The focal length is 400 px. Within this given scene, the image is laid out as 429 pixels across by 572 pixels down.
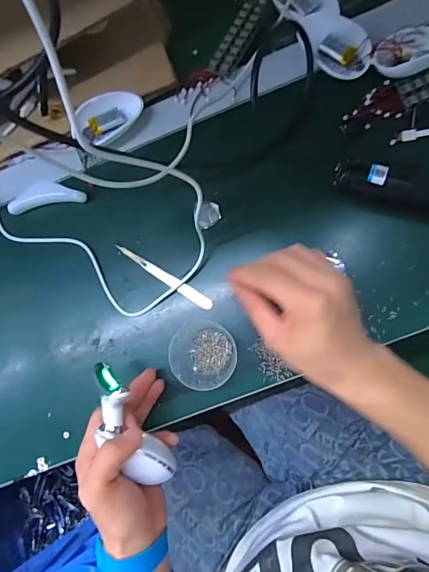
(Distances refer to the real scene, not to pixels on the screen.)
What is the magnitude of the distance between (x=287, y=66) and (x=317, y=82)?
6.0cm

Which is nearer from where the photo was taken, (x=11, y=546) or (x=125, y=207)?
(x=125, y=207)

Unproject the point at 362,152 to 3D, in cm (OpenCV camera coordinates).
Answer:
(15.5, -14.0, 41.7)

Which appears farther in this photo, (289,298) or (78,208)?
(78,208)

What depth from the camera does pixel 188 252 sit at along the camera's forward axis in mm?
441

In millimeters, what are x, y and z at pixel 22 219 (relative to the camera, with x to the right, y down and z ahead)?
(-218, -76, 452)

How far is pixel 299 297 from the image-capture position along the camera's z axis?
11.86 inches

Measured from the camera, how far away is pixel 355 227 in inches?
16.24

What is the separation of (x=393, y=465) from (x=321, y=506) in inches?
4.33

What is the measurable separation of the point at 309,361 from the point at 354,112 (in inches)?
10.70

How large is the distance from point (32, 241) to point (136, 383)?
20.6cm

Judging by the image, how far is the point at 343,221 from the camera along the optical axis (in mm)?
417

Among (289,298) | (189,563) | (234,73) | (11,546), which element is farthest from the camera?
(11,546)

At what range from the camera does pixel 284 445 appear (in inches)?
20.83

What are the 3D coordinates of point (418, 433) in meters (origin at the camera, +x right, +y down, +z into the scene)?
(0.166, 0.120, 0.325)

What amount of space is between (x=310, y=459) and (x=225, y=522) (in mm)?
143

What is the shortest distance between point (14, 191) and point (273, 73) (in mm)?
329

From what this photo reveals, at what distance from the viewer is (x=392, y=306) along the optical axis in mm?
403

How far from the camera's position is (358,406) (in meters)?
0.327

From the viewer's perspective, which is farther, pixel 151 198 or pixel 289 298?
pixel 151 198

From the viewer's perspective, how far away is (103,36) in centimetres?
46.9

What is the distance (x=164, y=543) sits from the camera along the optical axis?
349 mm

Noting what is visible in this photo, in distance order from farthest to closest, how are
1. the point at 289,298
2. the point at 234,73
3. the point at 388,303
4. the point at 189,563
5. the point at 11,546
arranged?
the point at 11,546
the point at 189,563
the point at 234,73
the point at 388,303
the point at 289,298
